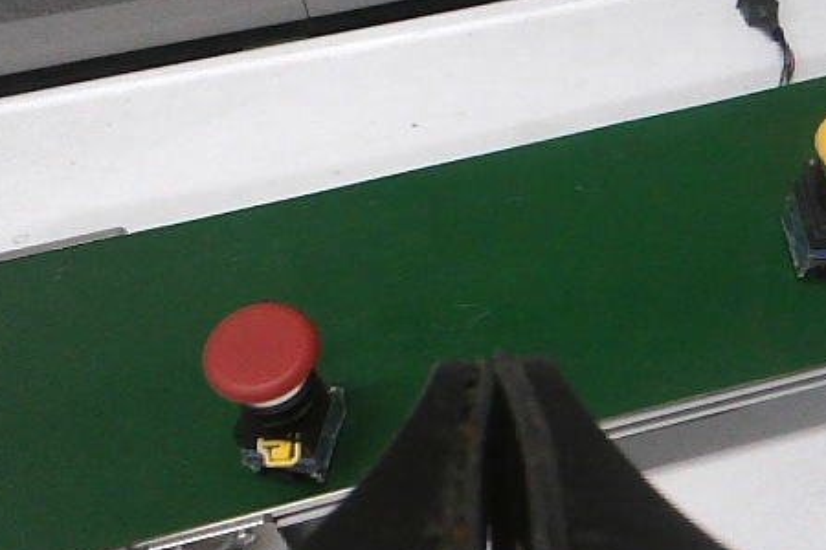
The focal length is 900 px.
Is the width of the red button under 8 centimetres? Answer in JSON.
Answer: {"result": true}
To be horizontally centred in the wrist-camera photo, does the red button need to move right or left? Answer in JSON.
Answer: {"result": "right"}
